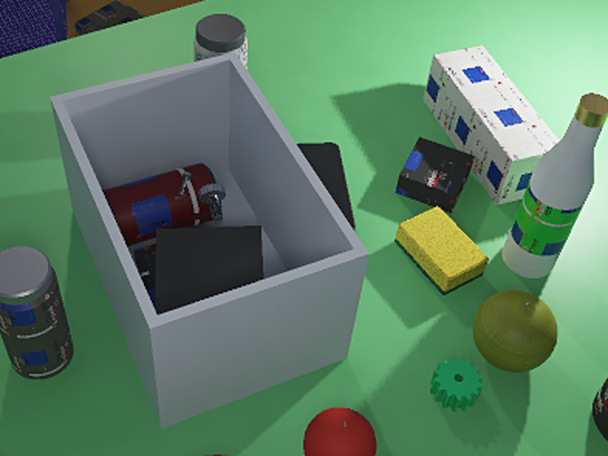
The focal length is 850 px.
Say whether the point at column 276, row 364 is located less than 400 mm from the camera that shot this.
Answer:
no
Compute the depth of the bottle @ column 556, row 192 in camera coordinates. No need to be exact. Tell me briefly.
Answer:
Maybe 851 mm.
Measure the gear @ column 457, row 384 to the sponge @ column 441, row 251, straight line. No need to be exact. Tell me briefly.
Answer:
approx 162 mm
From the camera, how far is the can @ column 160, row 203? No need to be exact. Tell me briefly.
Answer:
Approximately 902 mm.
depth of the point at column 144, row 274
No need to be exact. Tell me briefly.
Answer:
Close to 873 mm.
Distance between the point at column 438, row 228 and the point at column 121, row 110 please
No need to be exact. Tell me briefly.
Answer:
About 369 mm apart.
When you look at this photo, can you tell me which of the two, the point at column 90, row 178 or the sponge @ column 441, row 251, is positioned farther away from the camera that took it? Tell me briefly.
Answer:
It would be the sponge @ column 441, row 251.
